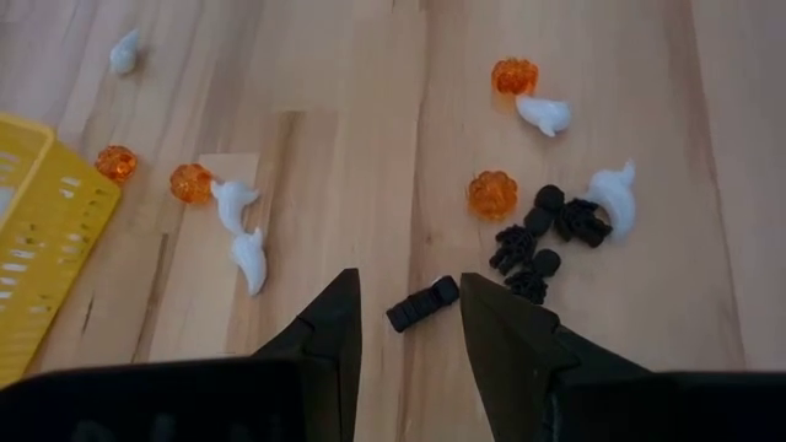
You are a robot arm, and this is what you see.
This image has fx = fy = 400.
Depth aside, aligning with the small white ghost at (544, 112) needs a move of 2.4 in right and 1.6 in up.
Depth aside, aligning with the orange bead at (493, 192) needs a move of 1.4 in right and 0.2 in up.
Lining my fingers up with the yellow bin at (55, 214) takes a sideways move of 7.4 in left.
Along where the gripper points, the separation between its tips and the orange bead at (493, 192) is 3.3 in.
